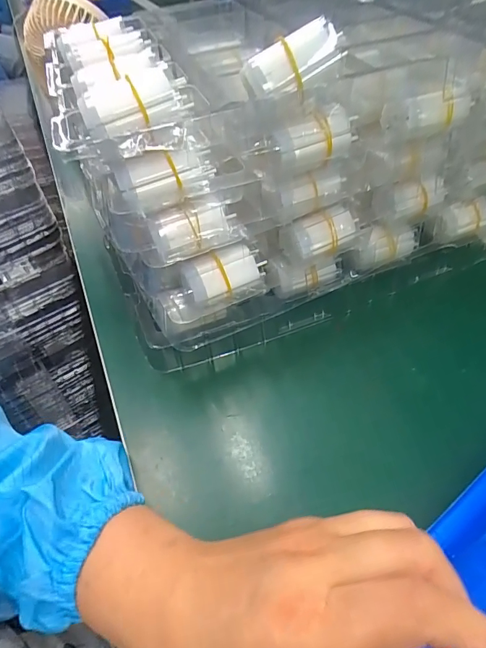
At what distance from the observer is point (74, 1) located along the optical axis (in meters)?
0.635

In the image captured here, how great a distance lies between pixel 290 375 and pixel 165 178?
217 mm

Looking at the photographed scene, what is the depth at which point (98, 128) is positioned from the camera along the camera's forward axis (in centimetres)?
24.0

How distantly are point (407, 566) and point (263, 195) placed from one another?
0.785ft

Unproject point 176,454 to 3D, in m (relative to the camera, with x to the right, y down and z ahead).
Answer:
(-0.073, 0.143, 0.447)

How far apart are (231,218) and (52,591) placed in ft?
0.809

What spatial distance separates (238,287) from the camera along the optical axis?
0.310m

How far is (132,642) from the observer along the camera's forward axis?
0.174 meters

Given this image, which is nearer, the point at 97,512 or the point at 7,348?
the point at 97,512

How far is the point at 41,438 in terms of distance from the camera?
256 millimetres

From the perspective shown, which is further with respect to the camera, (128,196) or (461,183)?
(461,183)

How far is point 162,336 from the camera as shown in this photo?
0.327 metres

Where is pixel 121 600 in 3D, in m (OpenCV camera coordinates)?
(-0.054, 0.123, 0.182)

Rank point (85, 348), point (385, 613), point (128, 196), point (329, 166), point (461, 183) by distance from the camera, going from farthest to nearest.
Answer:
point (85, 348)
point (461, 183)
point (329, 166)
point (128, 196)
point (385, 613)

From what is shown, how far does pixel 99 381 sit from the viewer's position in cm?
76.2

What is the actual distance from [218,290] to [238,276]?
0.019 m

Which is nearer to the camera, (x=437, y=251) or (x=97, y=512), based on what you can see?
(x=97, y=512)

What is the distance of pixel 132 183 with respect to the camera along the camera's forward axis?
10.35 inches

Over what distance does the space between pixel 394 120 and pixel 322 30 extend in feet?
0.306

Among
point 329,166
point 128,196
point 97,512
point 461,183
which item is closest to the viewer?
point 97,512

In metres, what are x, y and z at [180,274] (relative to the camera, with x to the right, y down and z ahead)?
(-0.047, -0.037, 0.307)

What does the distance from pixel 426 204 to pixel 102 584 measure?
1.208ft

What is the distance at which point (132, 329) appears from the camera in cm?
38.6
